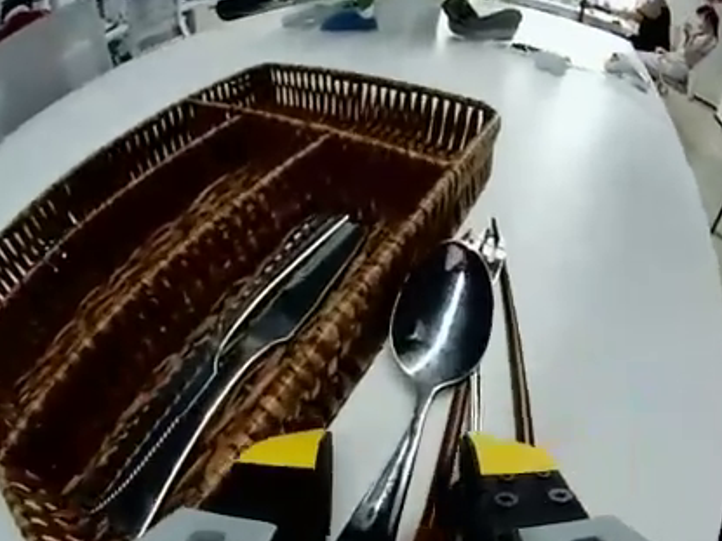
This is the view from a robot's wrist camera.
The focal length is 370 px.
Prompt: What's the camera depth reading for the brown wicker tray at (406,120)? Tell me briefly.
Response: Around 28.2 cm.

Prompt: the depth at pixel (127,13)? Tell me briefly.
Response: 168.3 cm or so.

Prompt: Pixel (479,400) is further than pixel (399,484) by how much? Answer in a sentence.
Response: Depth difference is 2.6 cm.

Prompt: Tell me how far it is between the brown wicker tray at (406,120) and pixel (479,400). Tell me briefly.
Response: Best guess: 22.4 cm.

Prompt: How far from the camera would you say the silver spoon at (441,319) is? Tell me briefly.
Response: Approximately 15.7 cm.

